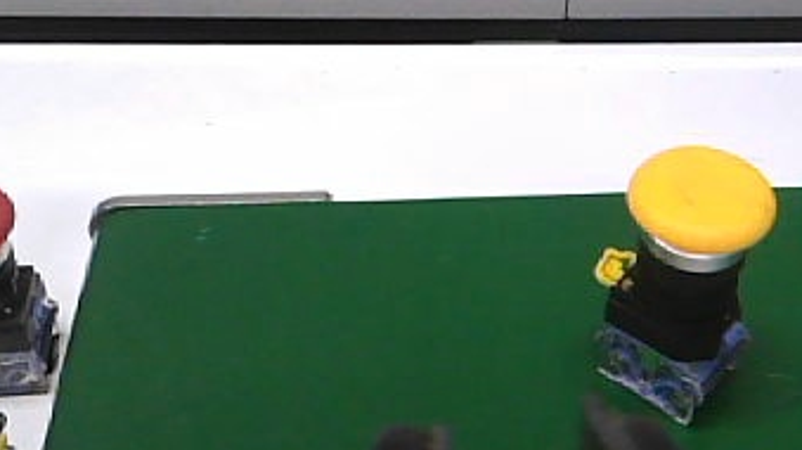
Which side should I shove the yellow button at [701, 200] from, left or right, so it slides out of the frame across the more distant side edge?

Right

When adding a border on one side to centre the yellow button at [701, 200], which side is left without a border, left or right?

Left

